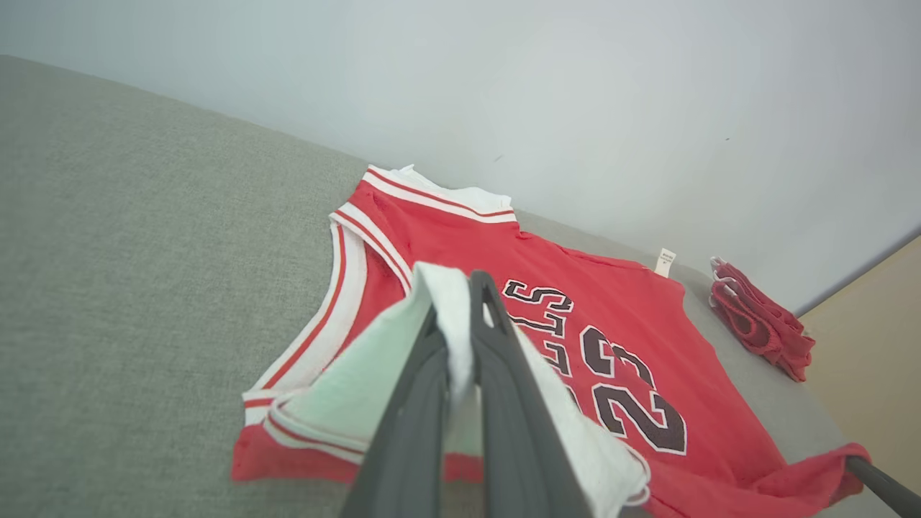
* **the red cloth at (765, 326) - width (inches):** 3
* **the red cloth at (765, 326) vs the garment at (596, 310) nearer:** garment
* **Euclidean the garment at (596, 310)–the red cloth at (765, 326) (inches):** 12
